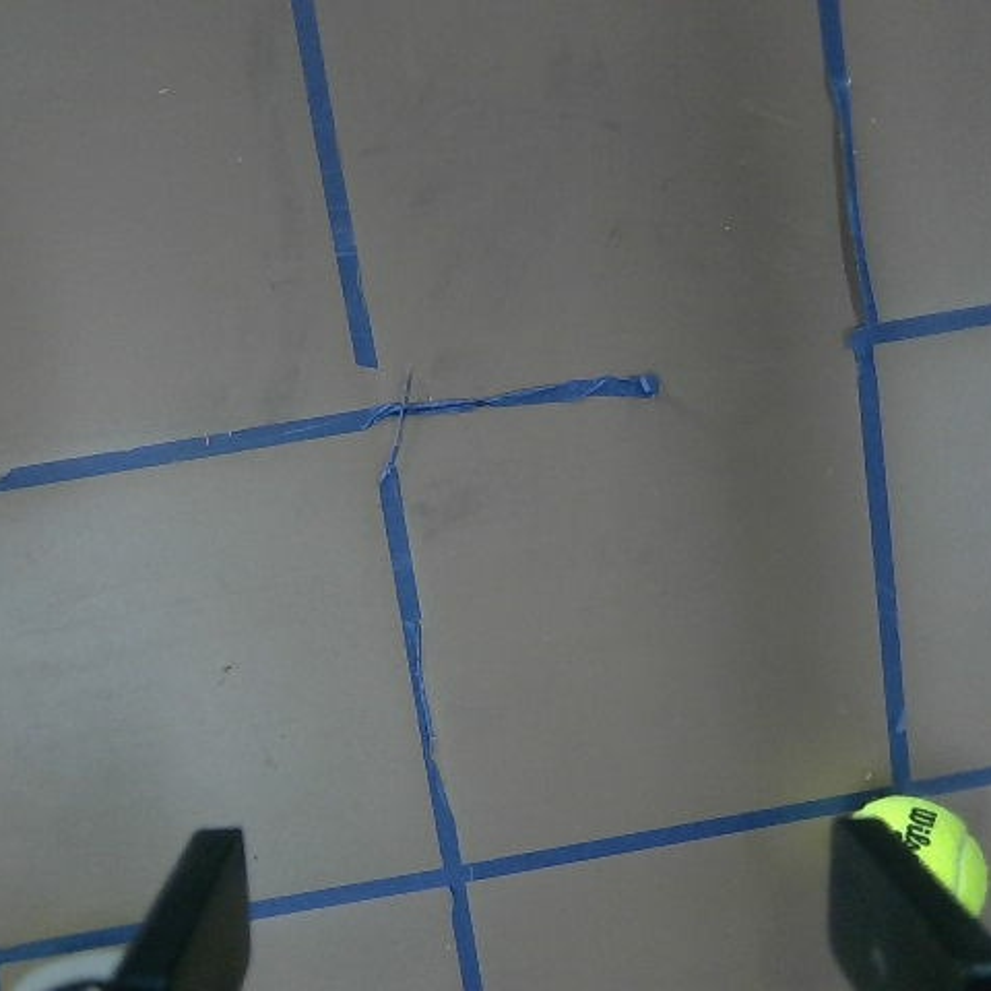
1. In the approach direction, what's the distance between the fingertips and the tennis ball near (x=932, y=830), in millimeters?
approximately 280 mm
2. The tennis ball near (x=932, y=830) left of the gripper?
no
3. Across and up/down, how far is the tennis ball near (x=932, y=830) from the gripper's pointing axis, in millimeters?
right by 207 mm, down by 128 mm
